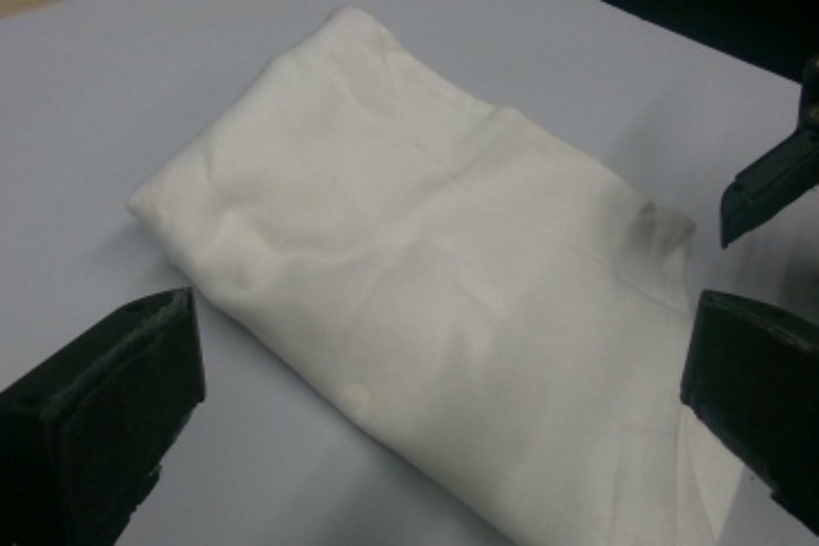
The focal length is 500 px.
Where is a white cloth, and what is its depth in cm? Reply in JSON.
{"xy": [428, 251], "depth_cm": 18.0}
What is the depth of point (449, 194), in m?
0.196
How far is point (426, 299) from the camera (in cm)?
16.0
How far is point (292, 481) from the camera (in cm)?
14.2
